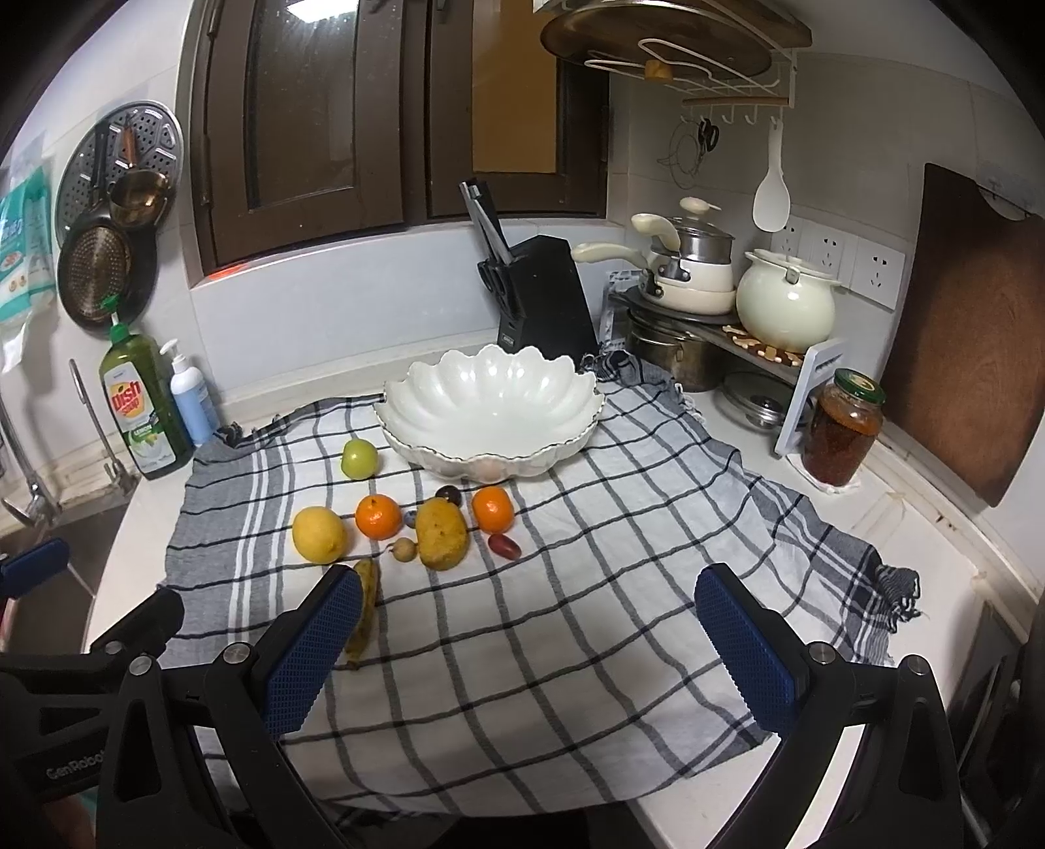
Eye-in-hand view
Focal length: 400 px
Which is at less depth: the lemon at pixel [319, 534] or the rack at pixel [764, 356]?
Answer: lemon
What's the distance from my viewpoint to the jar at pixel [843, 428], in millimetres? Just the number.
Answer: 398
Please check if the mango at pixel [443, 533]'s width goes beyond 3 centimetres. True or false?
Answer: true
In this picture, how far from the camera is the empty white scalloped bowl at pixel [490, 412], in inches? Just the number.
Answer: 22.7
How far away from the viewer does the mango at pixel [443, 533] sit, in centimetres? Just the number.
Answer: 35.6
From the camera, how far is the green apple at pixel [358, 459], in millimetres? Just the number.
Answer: 439
